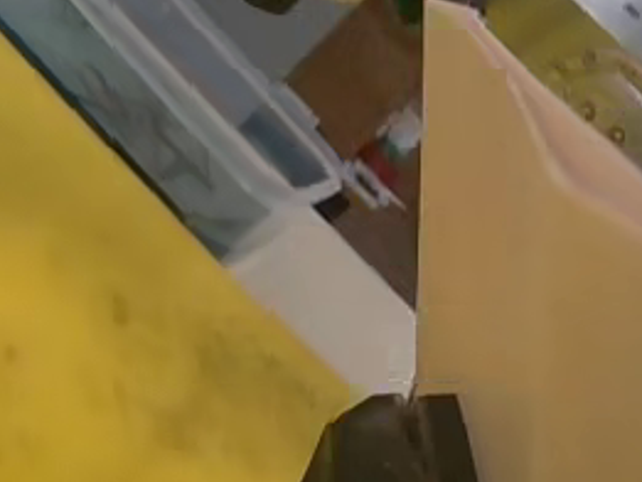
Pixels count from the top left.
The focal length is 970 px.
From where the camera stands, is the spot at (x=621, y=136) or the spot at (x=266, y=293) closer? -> spot at (x=621, y=136)
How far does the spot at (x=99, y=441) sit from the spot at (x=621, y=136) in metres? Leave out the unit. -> 0.192
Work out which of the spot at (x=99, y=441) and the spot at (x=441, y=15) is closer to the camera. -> spot at (x=441, y=15)
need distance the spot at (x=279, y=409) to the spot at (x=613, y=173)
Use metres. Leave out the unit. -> 0.341
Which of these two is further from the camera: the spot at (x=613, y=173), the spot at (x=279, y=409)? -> spot at (x=279, y=409)
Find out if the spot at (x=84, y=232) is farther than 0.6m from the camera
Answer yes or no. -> no
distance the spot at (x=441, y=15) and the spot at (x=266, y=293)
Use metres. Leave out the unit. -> 0.412
